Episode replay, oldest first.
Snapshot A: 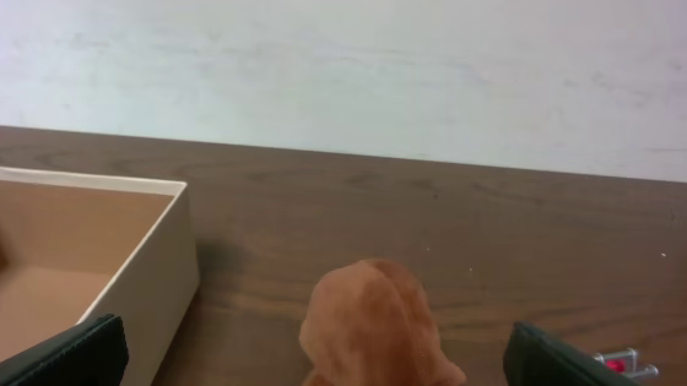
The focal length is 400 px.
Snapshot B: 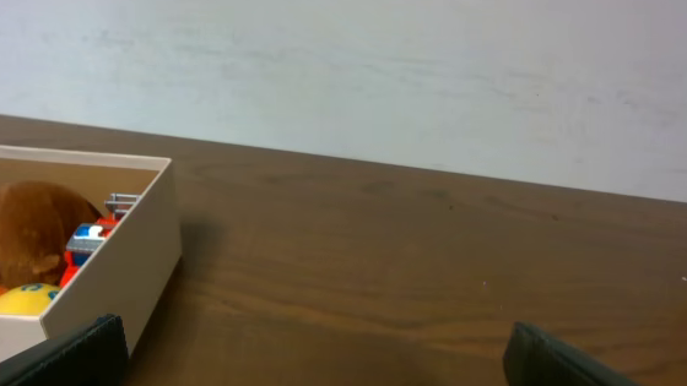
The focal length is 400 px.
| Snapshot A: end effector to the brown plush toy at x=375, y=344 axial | 9.5 centimetres |
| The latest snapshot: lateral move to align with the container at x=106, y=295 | Left by 12.1 centimetres |
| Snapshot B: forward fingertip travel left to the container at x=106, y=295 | 11.9 centimetres |
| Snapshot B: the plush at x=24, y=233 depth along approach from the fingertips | 17.2 centimetres |
